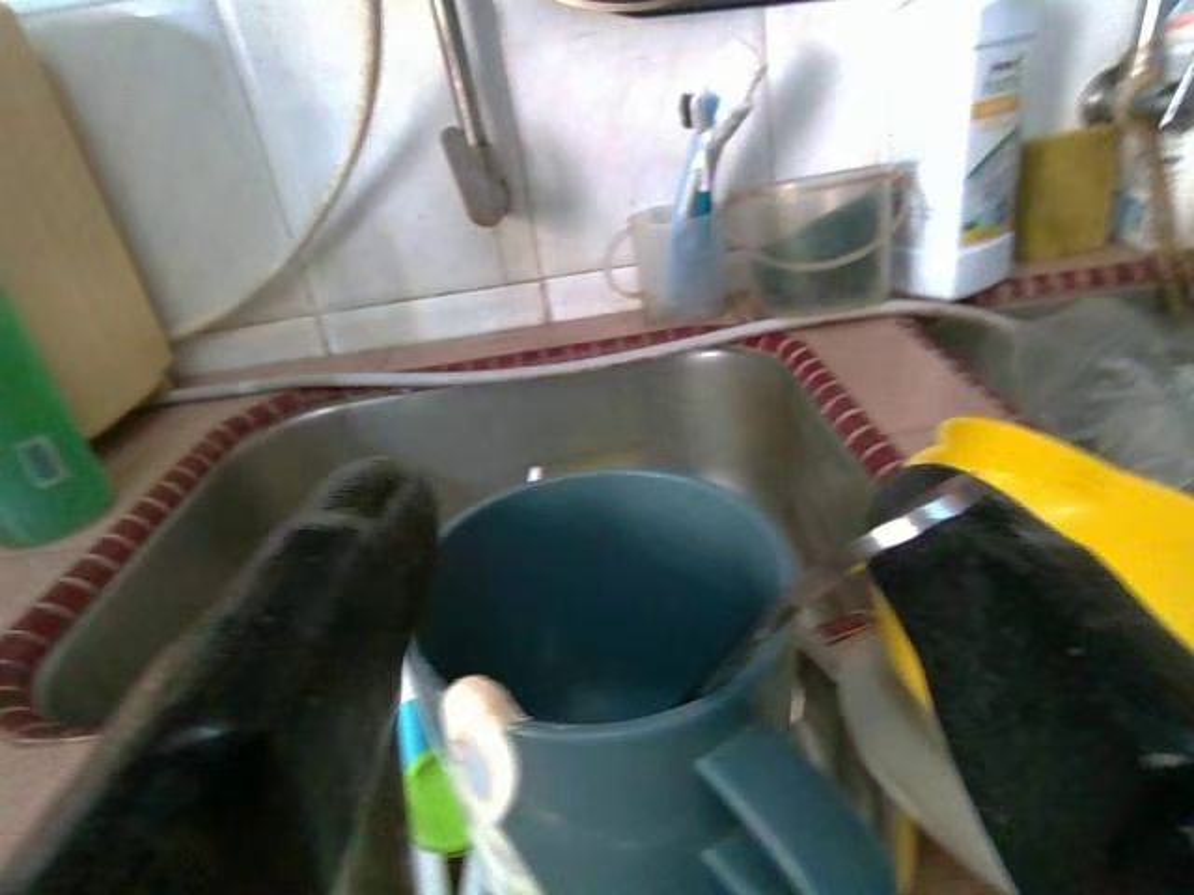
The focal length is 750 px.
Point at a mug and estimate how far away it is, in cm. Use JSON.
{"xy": [545, 765], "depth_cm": 12.5}
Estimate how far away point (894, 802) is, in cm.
17.4
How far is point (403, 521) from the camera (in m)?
0.09
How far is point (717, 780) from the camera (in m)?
0.12
